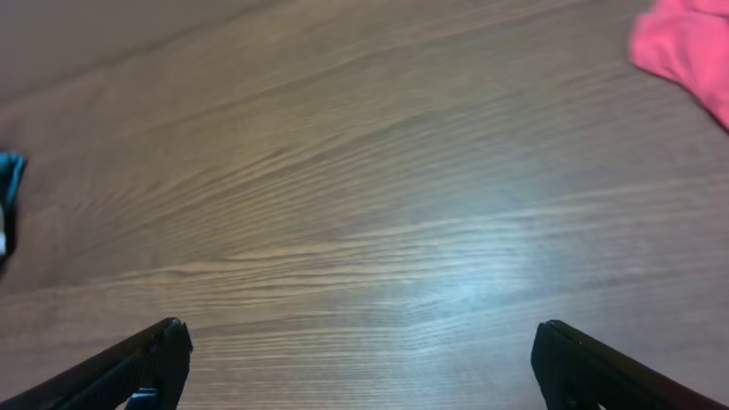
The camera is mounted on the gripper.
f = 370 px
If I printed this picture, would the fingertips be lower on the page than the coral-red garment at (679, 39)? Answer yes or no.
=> Yes.
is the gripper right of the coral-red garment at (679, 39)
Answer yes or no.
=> No.
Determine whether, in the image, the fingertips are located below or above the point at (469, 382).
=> In the image, the fingertips are above the point at (469, 382).
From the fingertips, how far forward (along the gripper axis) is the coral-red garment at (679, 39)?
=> Around 285 mm to go.
